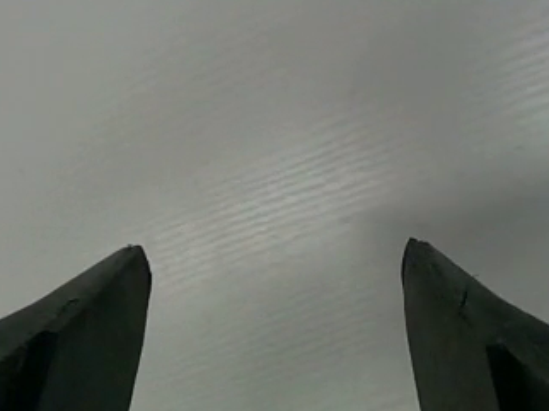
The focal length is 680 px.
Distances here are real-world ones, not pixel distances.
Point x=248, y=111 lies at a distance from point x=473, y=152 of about 8 centimetres.
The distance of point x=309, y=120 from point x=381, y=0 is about 5 centimetres.
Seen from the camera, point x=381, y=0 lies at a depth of 22 centimetres.
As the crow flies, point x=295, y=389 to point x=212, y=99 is 11 centimetres.
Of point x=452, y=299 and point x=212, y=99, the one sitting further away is point x=212, y=99.
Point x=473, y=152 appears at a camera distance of 21 centimetres.
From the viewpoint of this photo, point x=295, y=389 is 24 centimetres away.
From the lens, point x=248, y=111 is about 24 centimetres away.
